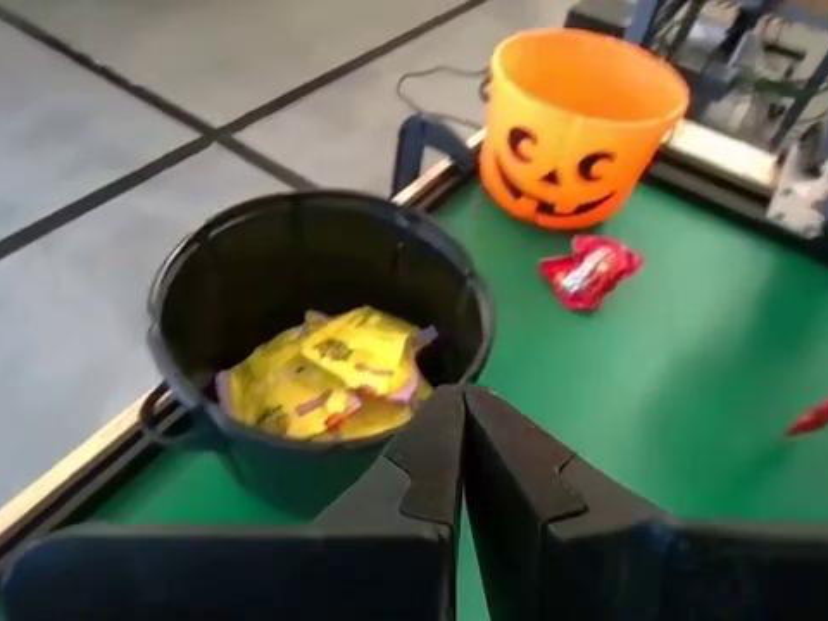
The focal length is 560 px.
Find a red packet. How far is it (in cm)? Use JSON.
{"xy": [585, 275], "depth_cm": 48.2}
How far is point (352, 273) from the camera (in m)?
0.380
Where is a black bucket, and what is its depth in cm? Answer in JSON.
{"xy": [328, 252], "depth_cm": 36.9}
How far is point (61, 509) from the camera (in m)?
0.321
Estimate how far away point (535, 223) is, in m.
0.550
